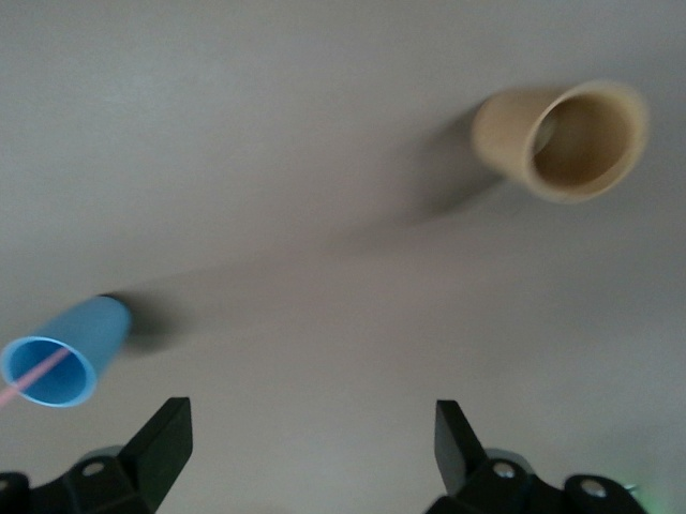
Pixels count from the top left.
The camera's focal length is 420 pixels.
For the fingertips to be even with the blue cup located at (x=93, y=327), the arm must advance 9.5 inches.
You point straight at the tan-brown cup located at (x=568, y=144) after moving 8.3 inches to the right and 5.4 inches up.
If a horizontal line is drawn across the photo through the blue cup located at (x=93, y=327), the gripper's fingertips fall below it.
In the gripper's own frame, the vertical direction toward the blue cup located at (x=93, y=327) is down.
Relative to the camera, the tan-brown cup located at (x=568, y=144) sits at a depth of 14.3 inches.
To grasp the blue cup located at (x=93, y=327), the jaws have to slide left.
